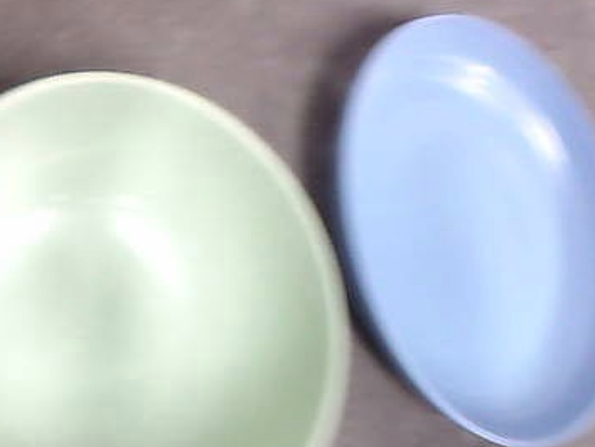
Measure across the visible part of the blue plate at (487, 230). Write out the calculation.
True size: about 19.9 cm
Edge pixels: (425, 19), (547, 446)
Size in the image = sqrt((547 - 425)^2 + (446 - 19)^2) = 444 px
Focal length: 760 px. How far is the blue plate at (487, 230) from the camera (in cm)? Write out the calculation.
Distance from the camera = focal length * true size / size in the image = 760 * 19.9 / 444 = 34.1 cm
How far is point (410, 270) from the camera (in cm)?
34.0
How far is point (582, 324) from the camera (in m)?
0.394
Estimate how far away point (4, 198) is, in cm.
23.4
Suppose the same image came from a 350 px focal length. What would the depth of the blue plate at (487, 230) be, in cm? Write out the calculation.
Distance from the camera = focal length * true size / size in the image = 350 * 19.9 / 444 = 15.7 cm
